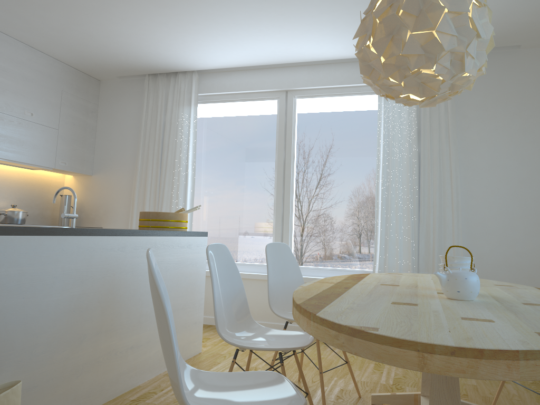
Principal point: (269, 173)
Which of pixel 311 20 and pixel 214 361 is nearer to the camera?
pixel 214 361

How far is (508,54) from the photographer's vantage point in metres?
4.28

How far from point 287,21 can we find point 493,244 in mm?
2634

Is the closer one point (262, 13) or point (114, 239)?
point (114, 239)

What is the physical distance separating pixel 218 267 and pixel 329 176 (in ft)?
8.58

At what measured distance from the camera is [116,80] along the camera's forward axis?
5.56m

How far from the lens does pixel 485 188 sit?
4190 millimetres

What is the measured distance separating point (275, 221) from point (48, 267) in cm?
286

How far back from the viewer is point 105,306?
258 cm

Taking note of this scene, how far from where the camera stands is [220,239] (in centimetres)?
499

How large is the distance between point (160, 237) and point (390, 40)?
1.94 meters

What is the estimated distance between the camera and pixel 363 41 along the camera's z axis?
2185mm

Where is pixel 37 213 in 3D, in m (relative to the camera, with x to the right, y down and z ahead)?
(-2.59, 0.45, 5.19)

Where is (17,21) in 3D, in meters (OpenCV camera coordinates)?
(-2.19, -1.32, 4.05)

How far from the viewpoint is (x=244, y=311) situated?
2.41 meters

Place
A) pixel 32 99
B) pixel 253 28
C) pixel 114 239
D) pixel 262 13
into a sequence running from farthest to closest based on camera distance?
pixel 32 99
pixel 253 28
pixel 262 13
pixel 114 239

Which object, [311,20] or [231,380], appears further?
[311,20]

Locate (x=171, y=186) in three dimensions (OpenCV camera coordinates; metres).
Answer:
(-1.07, 0.15, 5.05)

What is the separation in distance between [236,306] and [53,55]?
148 inches

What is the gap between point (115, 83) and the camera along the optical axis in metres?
5.56

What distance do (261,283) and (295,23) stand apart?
2510mm

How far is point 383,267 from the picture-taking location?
14.1 feet

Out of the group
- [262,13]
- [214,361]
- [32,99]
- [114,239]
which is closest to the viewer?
[114,239]
